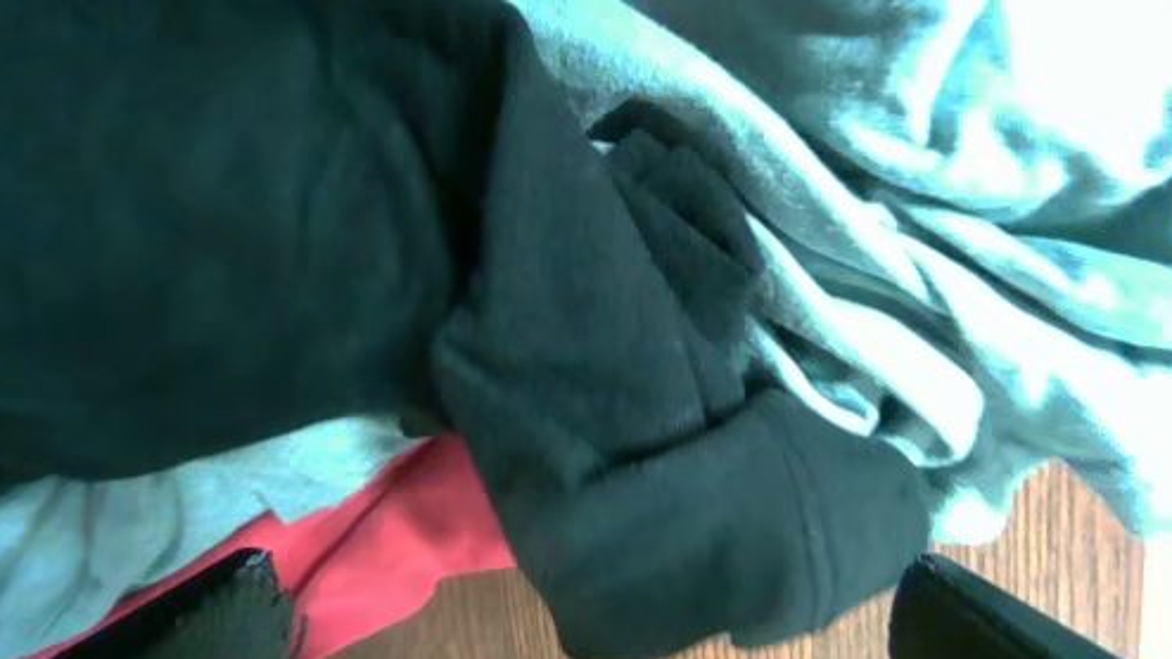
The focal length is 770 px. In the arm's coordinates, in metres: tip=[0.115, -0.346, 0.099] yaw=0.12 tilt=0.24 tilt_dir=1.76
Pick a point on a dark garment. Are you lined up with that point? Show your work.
Dark garment: at (238, 209)
Spot straight below the gripper: (588, 513)
Gap right in the picture: about -0.066 m
Gap up in the picture: about 0.043 m
Picture right, in the arm's axes = (cos(yaw), sin(yaw)) = (cos(0.12), sin(0.12)) = (0.993, 0.120)
Picture up, in the arm's axes = (-sin(yaw), cos(yaw)) = (-0.120, 0.993)
Move = gap right * picture right + gap up * picture up = -0.066 * (0.993, 0.120) + 0.043 * (-0.120, 0.993) = (-0.071, 0.035) m
New position = tip + move = (0.115, -0.346) + (-0.071, 0.035) = (0.044, -0.311) m
Distance to move = sqrt((-0.071)^2 + 0.035^2) = 0.079 m
Lined up (within 0.02 m)? 0.079 >= 0.02, so no
